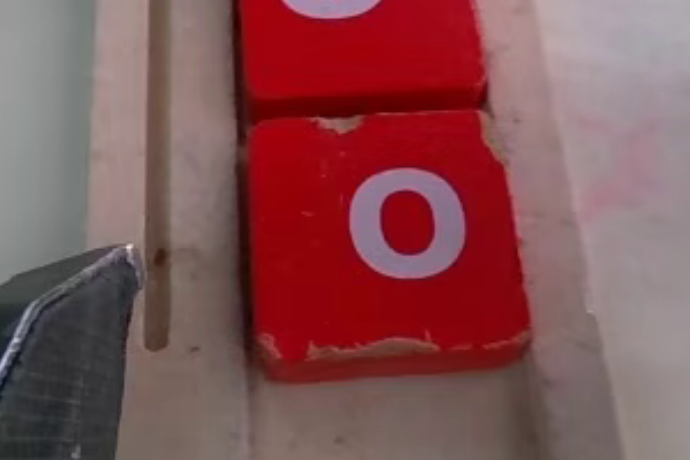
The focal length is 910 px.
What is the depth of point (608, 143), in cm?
12.9
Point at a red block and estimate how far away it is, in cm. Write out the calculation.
Position in the image: (387, 274)
Endpoints: (251, 253), (515, 236)
Span in the image = sqrt((515 - 251)^2 + (253 - 236)^2) = 265 px
Actual span: about 3.1 cm
Depth = focal length * actual span / span in the image = 910 * 3.1 / 265 = 10.6 cm
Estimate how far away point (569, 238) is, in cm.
11.9
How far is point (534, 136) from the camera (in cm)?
12.4
